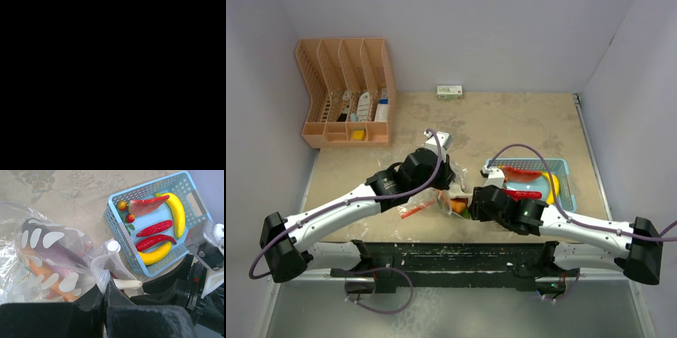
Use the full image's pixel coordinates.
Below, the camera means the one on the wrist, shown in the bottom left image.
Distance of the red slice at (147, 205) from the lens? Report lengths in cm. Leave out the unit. 37.8
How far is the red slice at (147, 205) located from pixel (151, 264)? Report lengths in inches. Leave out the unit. 6.5
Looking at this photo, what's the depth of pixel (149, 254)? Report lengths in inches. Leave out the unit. 14.7
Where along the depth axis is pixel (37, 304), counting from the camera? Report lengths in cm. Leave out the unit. 3.3
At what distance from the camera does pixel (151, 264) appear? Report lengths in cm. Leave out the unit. 37.6
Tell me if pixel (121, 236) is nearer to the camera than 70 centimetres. yes
